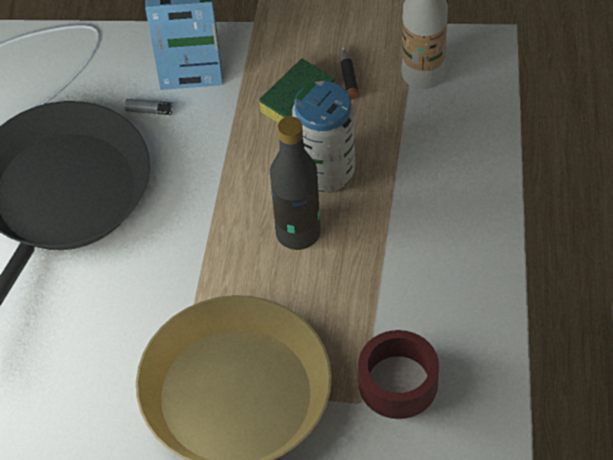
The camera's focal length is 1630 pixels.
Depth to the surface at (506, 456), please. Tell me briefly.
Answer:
The camera is 6.5 ft from the surface at (506, 456).
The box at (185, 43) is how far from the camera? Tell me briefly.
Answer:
The box at (185, 43) sits about 7.3 ft away.
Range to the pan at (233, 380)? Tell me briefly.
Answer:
About 6.7 ft.
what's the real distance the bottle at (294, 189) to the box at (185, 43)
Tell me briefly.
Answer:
1.0 ft or so.
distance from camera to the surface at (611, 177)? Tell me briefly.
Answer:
About 10.4 ft.
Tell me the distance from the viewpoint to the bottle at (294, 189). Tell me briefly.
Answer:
6.7 ft from the camera.
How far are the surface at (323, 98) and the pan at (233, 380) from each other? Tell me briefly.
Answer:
That's roughly 1.2 ft.
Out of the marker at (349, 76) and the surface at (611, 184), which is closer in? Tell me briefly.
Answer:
The marker at (349, 76), I think.
